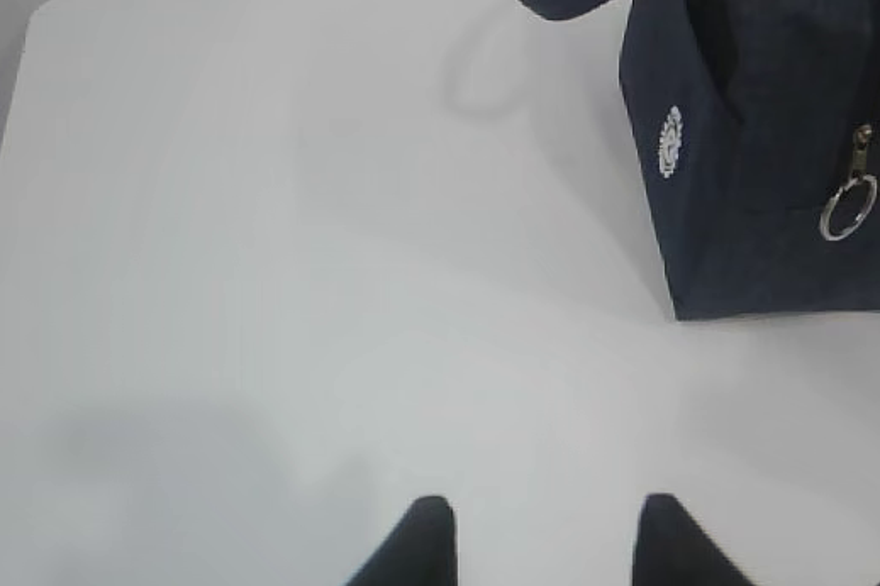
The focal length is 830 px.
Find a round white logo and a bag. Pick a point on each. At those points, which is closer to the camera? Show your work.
Round white logo: pixel (672, 126), depth ≈ 40.7 cm
Bag: pixel (804, 90), depth ≈ 30.8 cm
Depths: 30.8 < 40.7
Closer: bag
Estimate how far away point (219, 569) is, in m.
0.36
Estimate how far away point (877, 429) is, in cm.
38.3
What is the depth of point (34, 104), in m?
0.56
